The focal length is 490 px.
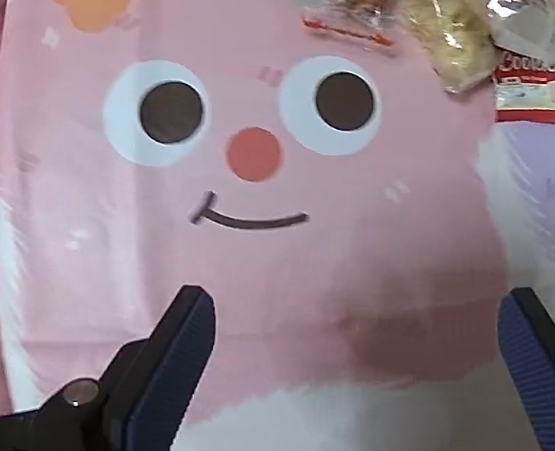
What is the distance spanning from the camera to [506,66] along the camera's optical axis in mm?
323

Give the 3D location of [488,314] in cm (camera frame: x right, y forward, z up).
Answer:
(14.4, 31.5, -6.4)

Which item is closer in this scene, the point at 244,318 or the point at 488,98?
the point at 244,318

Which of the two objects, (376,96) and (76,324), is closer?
(76,324)

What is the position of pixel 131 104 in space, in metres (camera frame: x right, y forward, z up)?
(-0.093, 0.295, 0.073)

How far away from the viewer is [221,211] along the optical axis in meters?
0.30

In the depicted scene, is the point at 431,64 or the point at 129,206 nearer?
the point at 129,206

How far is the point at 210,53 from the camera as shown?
30.6 cm

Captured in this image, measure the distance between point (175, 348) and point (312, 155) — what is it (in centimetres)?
22.7

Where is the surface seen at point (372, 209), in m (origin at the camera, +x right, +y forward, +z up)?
(0.060, 0.311, 0.010)

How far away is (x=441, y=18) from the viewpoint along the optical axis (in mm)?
289

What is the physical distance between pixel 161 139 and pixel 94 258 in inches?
3.26

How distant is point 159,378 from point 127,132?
0.23 meters

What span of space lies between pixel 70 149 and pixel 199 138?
0.274 feet

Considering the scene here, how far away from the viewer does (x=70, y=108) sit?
0.29 meters

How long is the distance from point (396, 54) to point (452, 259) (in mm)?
149

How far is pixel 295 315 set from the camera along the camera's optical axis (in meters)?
0.30

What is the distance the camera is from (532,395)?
9.0cm

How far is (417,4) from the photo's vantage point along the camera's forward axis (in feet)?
0.98

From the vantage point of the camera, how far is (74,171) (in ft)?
0.94

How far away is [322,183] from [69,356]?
0.19m
